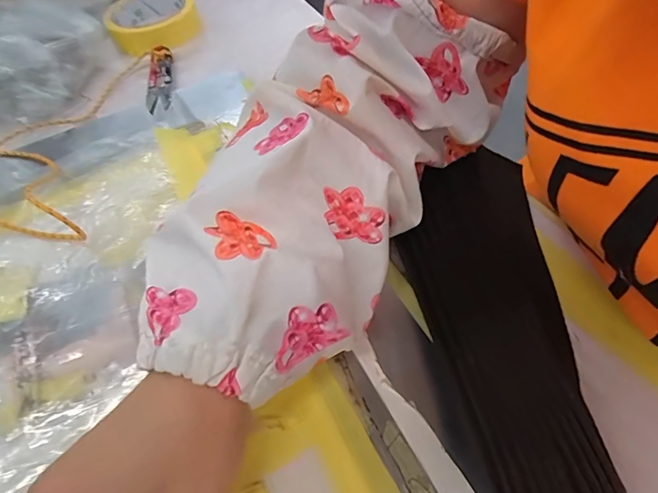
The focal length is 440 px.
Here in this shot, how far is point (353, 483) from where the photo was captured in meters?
0.186

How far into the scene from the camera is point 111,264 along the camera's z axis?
0.857ft

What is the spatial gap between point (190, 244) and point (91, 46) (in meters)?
0.348

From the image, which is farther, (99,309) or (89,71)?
(89,71)

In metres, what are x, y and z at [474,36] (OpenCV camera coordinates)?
(0.070, -0.100, 0.211)

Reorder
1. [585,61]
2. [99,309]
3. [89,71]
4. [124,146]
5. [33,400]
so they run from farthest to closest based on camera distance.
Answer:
[89,71] > [124,146] > [99,309] > [33,400] > [585,61]

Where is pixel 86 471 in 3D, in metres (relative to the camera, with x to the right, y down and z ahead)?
(-0.077, 0.072, 0.141)

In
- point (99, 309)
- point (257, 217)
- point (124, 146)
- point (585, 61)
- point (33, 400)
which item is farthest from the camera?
point (124, 146)

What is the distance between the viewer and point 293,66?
0.759 ft

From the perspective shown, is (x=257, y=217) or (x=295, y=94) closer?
(x=257, y=217)

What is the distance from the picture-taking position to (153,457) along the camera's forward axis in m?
0.144

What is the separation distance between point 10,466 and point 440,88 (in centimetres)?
27.7

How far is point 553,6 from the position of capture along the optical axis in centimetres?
16.6

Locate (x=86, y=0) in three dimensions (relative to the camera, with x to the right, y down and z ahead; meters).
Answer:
(-0.291, -0.295, 0.529)

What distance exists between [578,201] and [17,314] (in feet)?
0.932

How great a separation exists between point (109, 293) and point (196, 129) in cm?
15.4

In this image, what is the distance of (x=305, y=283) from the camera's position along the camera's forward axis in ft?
0.582

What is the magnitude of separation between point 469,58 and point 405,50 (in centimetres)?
3.2

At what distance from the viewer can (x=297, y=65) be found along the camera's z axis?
9.09 inches

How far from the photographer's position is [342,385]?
209 millimetres

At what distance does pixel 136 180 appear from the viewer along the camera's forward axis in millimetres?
307

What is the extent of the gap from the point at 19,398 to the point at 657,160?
283 millimetres

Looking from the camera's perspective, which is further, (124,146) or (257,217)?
(124,146)
